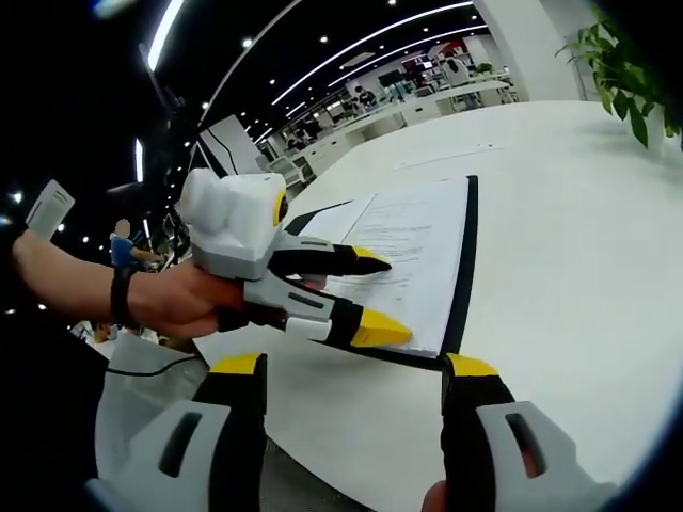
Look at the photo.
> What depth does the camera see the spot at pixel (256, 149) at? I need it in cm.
approx. 409.3 centimetres
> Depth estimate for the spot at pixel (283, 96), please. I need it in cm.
approx. 431.8 centimetres
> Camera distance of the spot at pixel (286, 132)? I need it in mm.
approx. 4801 millimetres
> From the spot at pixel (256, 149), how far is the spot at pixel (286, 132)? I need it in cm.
approx. 115.9 centimetres
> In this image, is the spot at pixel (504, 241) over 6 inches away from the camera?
yes
